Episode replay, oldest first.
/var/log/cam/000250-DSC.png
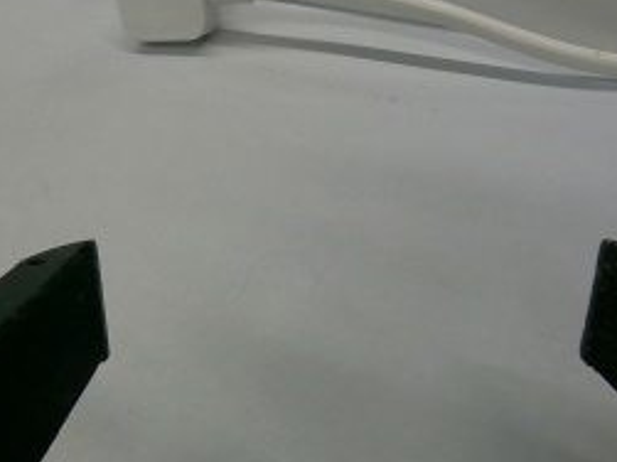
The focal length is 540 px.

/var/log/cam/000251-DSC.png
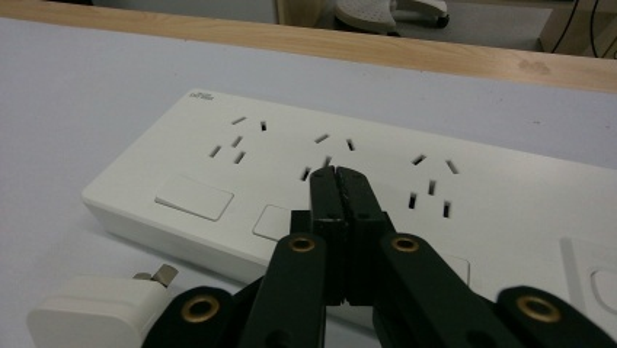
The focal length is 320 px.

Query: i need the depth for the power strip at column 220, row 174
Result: 13.4 centimeters.
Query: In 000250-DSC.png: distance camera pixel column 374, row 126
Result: Somewhere near 17.4 centimeters.
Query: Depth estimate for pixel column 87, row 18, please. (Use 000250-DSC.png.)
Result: That's 23.1 centimeters.
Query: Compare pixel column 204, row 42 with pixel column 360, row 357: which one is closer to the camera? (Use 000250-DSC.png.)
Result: The nearer one is pixel column 360, row 357.
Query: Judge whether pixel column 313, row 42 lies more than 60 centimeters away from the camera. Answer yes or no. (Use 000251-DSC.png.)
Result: no
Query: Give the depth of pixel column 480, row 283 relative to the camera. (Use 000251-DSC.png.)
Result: Roughly 9.5 centimeters from the viewpoint.
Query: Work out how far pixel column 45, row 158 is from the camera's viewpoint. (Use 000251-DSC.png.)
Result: It's about 18.1 centimeters away.
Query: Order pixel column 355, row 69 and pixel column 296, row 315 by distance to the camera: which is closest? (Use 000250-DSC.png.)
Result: Pixel column 296, row 315 sits closer.
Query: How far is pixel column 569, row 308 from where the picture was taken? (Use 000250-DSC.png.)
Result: The depth is 13.1 centimeters.
